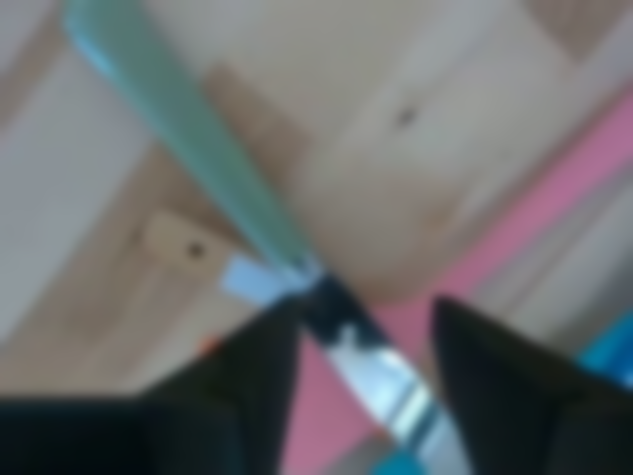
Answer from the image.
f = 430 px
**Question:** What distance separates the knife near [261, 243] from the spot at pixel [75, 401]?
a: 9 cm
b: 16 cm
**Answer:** a

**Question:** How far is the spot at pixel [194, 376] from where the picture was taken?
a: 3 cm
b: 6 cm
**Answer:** b

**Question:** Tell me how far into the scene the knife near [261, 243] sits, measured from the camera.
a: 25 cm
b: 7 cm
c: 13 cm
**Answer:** c

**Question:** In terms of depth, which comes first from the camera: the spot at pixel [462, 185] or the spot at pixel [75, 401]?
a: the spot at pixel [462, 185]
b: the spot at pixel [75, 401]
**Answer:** b

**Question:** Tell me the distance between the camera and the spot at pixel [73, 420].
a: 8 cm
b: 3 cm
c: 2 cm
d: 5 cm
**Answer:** b

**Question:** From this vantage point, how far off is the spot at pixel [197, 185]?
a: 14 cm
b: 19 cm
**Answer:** a

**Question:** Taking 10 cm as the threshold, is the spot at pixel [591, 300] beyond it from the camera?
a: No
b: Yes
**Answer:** b

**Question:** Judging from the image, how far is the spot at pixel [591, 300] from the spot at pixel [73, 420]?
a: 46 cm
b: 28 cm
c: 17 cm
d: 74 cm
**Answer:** c

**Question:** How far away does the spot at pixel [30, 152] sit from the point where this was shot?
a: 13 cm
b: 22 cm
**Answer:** a

